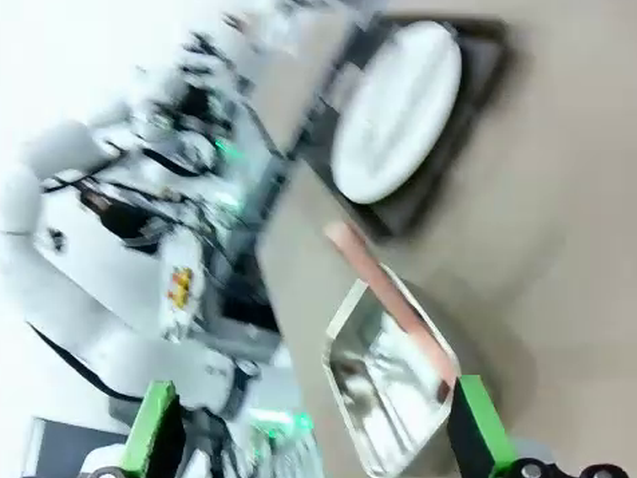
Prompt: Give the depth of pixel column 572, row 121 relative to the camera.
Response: 14.7 in

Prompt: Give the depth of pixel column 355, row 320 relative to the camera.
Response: 19.2 in

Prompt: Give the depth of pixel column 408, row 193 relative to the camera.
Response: 22.0 in

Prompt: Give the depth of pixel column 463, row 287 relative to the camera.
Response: 17.0 in

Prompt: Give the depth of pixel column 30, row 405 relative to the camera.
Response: 101.0 in

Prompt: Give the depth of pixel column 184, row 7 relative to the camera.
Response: 149.4 in

